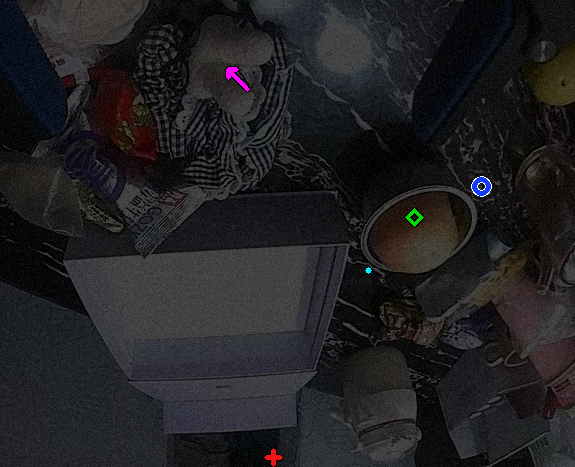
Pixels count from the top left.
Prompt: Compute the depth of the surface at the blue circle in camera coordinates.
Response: 0.36m or so.

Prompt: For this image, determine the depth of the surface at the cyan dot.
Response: It's about 0.43m away.

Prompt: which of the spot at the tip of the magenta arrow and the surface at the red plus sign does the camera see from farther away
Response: The surface at the red plus sign.

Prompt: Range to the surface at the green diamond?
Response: About 0.29m from the camera.

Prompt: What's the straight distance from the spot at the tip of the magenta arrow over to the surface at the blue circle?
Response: Just about 0.27m.

